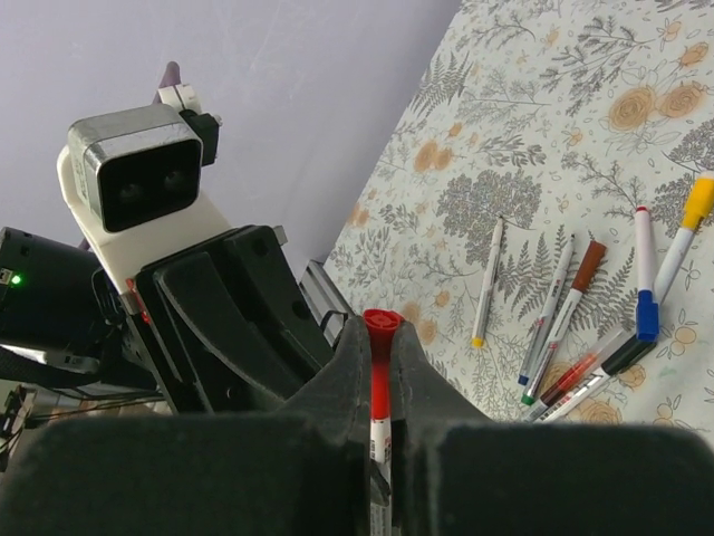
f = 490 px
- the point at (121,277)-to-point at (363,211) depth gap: 52.3 cm
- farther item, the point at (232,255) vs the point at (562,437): the point at (232,255)
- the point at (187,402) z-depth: 21.7 cm
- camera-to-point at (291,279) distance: 21.8 cm
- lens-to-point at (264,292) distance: 20.9 cm
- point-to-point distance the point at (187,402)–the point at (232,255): 6.8 cm
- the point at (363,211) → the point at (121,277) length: 54.1 cm
